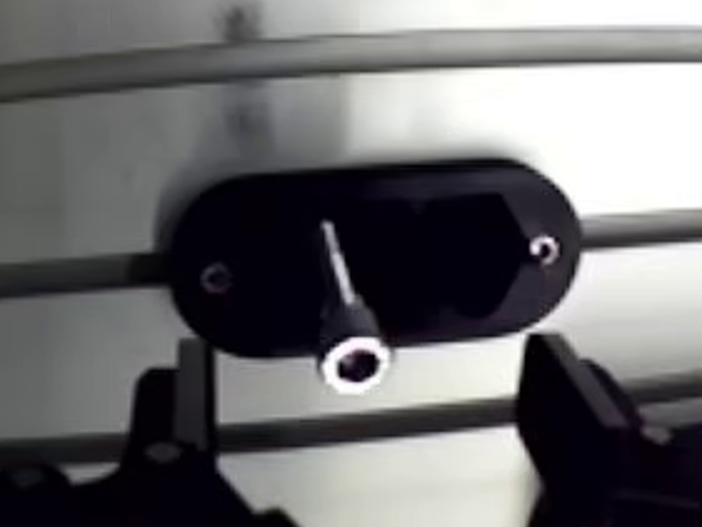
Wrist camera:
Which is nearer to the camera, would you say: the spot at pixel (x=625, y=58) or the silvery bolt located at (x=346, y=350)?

The silvery bolt located at (x=346, y=350)

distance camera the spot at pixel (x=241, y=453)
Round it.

26 centimeters

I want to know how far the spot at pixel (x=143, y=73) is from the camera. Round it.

23 centimeters

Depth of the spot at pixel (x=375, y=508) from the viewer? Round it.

27 centimeters

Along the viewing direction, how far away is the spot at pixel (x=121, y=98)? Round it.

22 centimeters

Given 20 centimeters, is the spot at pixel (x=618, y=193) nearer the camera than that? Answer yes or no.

No

